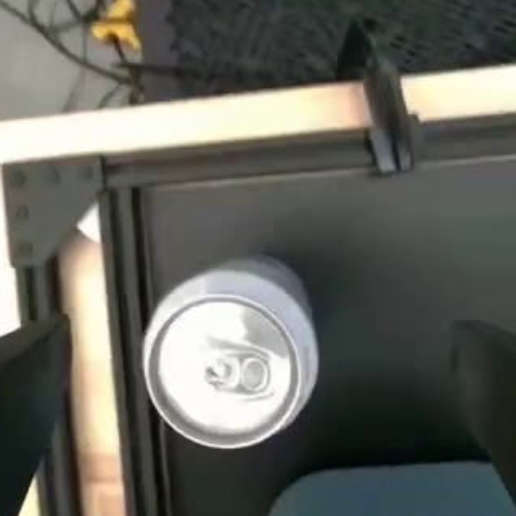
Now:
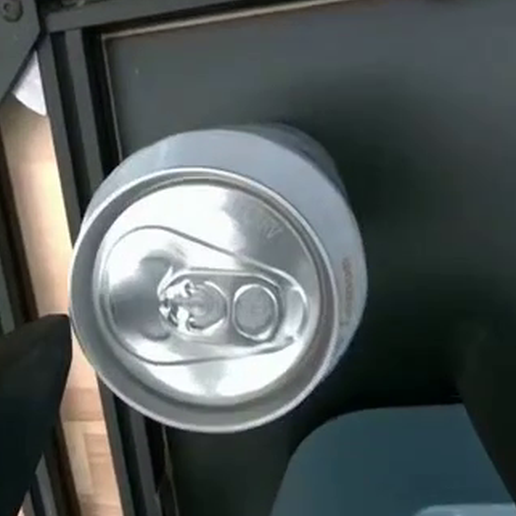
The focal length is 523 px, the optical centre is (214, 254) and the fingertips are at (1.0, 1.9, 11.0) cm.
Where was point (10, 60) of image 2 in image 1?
[78, 205]
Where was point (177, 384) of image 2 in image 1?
[203, 418]
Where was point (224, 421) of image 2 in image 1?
[228, 441]
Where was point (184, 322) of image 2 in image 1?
[212, 380]
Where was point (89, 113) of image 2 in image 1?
[132, 243]
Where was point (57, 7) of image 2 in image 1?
[115, 171]
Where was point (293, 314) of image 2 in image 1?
[276, 377]
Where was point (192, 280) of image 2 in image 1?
[219, 357]
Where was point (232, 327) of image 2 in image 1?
[240, 383]
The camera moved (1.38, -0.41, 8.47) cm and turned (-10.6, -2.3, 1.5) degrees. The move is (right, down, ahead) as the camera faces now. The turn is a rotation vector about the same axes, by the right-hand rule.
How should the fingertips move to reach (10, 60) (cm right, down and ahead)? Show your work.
In image 1: (78, 205)
Lens distortion: small
With the camera's turn undone = (78, 205) rotated by (10.6, 2.3, -1.5) degrees = (93, 109)
Shift in x = 93 - 10 = 83 px
Pixels from centre = 93 - 214 = -121 px
Depth = (focal length * move right - pixels from centre * move ahead) / shift = (523 * 1.38 - (-121) * 8.47) / 83 = (721.74 - (-1024.87)) / 83 = 1746.61 / 83 = 21.0 cm
Right of the camera ~ -8.3 cm
Down from the camera ~ -7.9 cm
From the fingertips = (right, down, depth) - fingertips = (-8.3, -7.9, 21.0) - (1.0, 1.9, 11.0) = (-9.3, -9.8, 10.0) cm
Between the fingers? no
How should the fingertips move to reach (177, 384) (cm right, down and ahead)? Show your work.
In image 1: (203, 418)
Lens distortion: small
With the camera's turn undone = (203, 418) rotated by (10.6, 2.3, -1.5) degrees = (227, 316)
Shift in y = 316 - 384 = -68 px
Pixels from centre = 316 - 254 = 62 px
Depth = (focal length * move down - pixels from centre * move ahead) / shift = (523 * (-0.41) - 62 * 8.47) / (-68) = (-214.43 - 525.14) / (-68) = -739.57 / (-68) = 10.9 cm
Right of the camera = (x - centre x) * depth / focal length = (177 - 214) * 10.9 / 523 = -0.8 cm
Down from the camera = (y - centre y) * depth / focal length = (384 - 254) * 10.9 / 523 = 2.7 cm
From the fingertips = (right, down, depth) - fingertips = (-0.8, 2.7, 10.9) - (1.0, 1.9, 11.0) = (-1.8, 0.8, -0.1) cm
Between the fingers? yes
